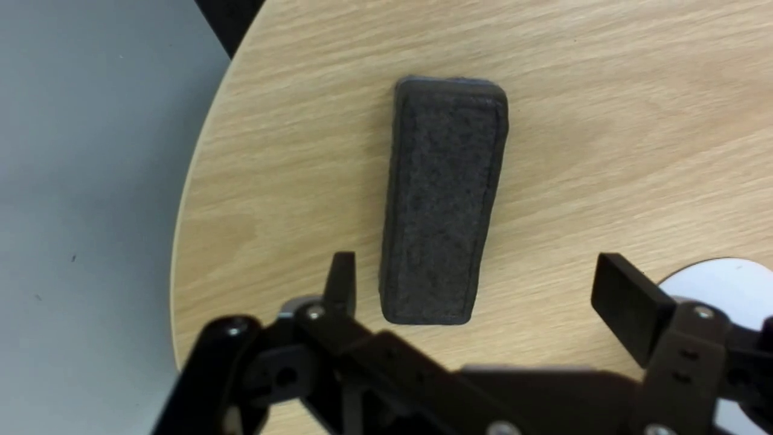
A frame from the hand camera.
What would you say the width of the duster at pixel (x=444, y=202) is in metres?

0.052

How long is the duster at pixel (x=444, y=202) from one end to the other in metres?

0.131

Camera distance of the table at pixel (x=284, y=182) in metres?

0.228

